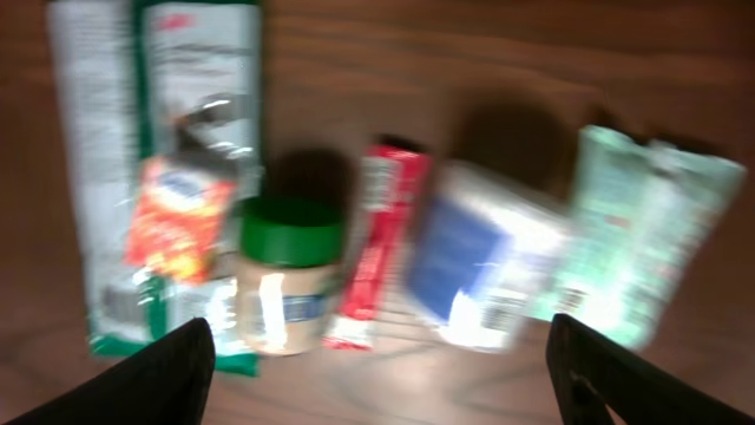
Along the camera's viewing axis, the green packet near x=656, y=190 is 0.212 m out.
To bring the tool in line with the green packet near x=656, y=190, nudge it right.
